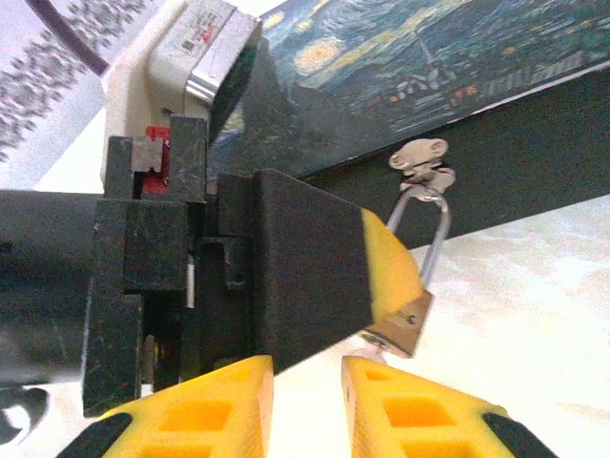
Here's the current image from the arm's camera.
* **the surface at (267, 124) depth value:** 198 millimeters
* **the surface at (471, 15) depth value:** 170 millimeters
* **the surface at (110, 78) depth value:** 112 millimeters
